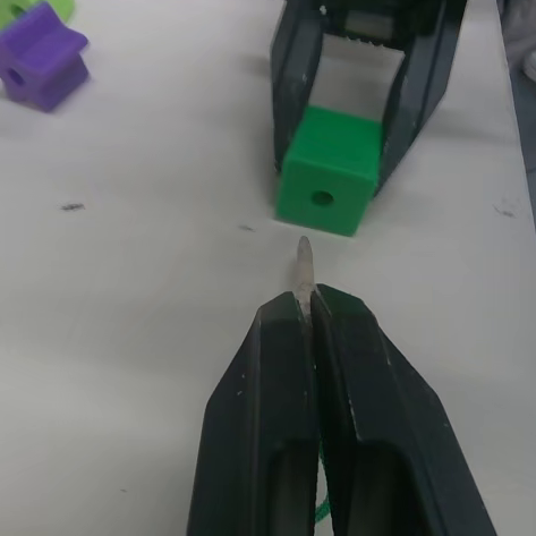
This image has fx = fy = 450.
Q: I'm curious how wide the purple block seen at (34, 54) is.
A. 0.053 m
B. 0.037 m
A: B
